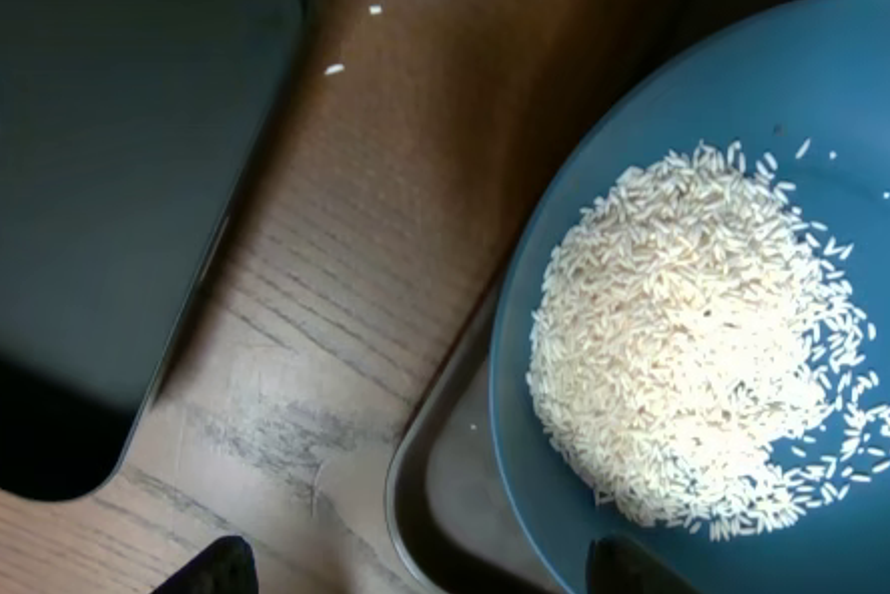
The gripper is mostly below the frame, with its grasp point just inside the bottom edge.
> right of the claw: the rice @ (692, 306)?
yes
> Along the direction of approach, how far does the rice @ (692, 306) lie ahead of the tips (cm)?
12.8 centimeters
